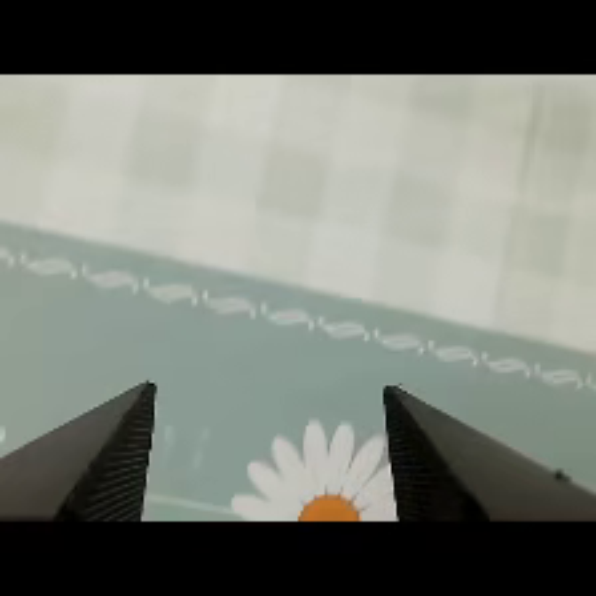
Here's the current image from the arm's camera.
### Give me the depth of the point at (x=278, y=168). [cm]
About 38.6cm.

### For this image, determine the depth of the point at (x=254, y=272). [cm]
I'd estimate 38.2cm.

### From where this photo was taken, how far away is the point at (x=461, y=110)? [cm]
Its depth is about 40.1cm.

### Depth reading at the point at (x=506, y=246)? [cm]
Depth: 40.2cm.

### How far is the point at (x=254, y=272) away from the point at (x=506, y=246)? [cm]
Straight line: 16.1cm.

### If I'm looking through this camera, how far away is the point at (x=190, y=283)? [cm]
About 37.7cm.

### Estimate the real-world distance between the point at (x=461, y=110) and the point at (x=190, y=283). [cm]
20.2cm

